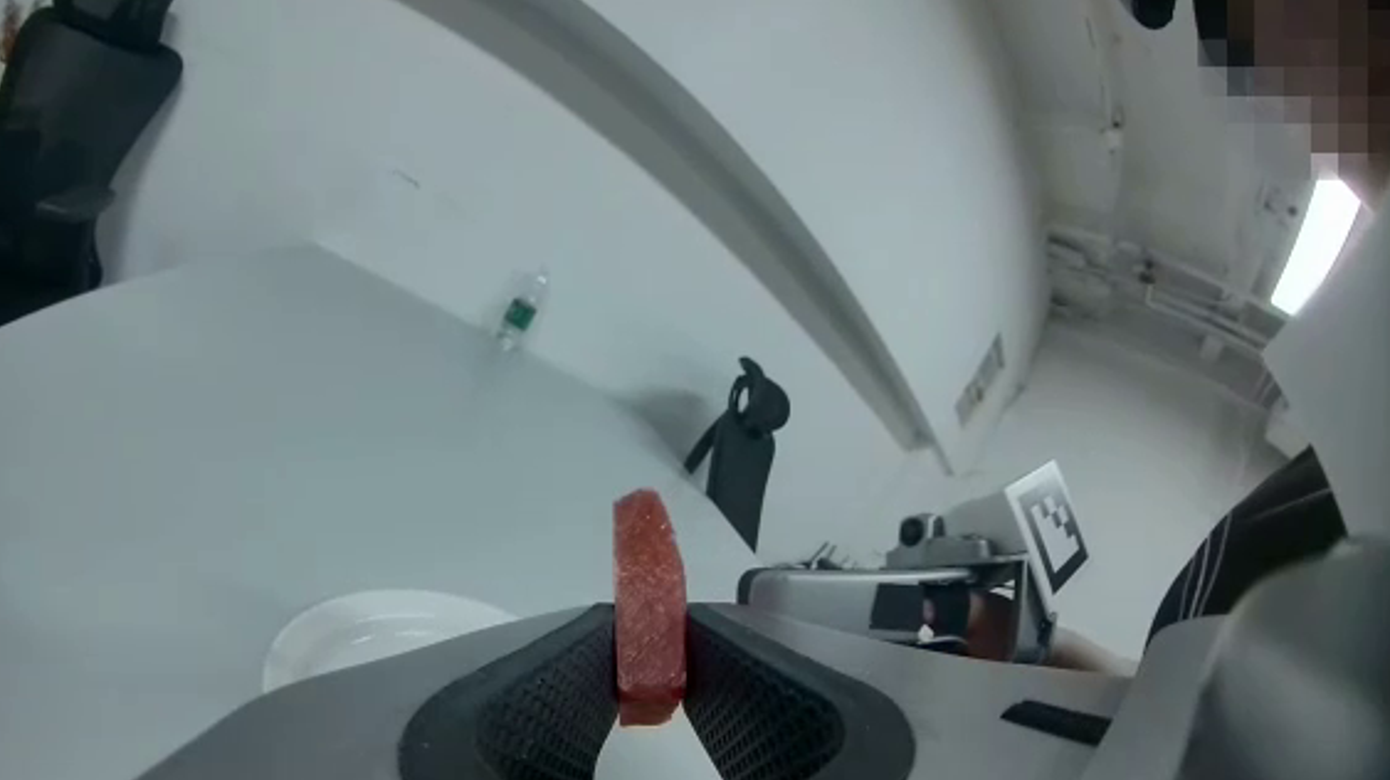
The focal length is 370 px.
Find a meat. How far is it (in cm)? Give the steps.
Position in the image: (650, 583)
Endpoints: (615, 607), (685, 607)
Size in the image = 685 - 615 = 70 px
Actual size ≈ 1.9 cm
Depth = focal length · actual size / size in the image = 370 · 1.9 / 70 = 10.0 cm
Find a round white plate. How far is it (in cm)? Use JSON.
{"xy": [366, 625], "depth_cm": 16.9}
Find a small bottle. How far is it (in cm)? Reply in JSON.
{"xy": [524, 307], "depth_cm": 85.8}
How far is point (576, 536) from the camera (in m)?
0.396
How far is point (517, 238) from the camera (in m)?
0.832
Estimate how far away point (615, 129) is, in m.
0.784
